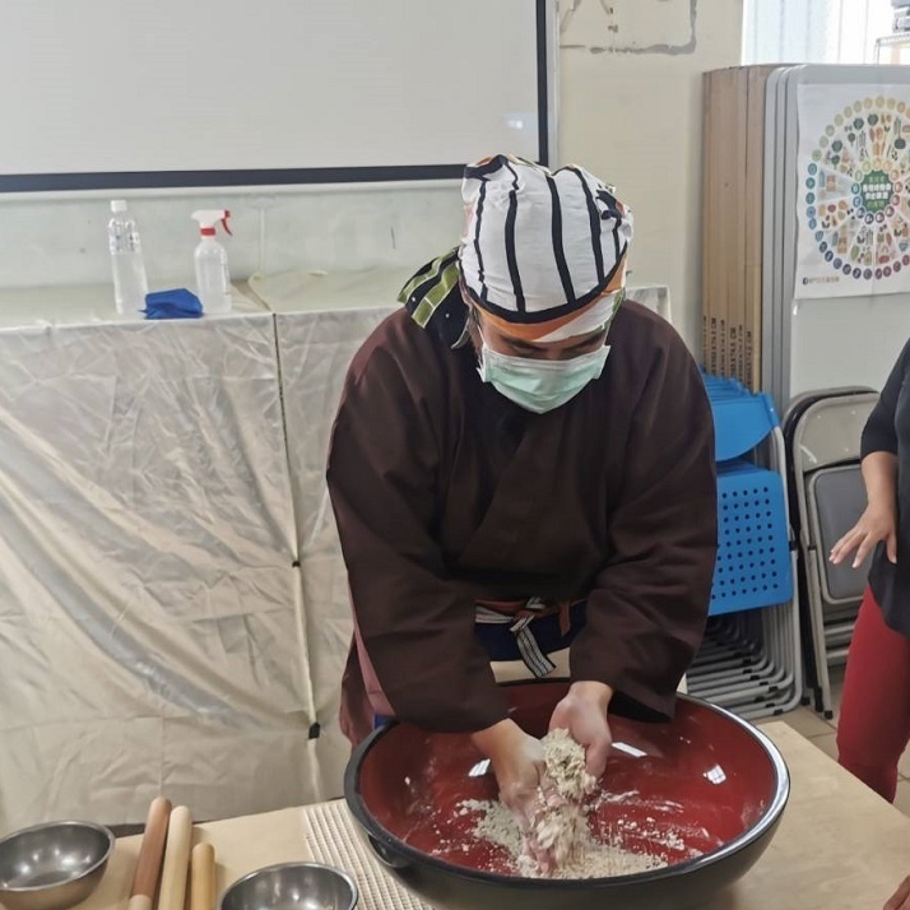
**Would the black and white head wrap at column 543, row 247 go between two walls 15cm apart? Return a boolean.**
false

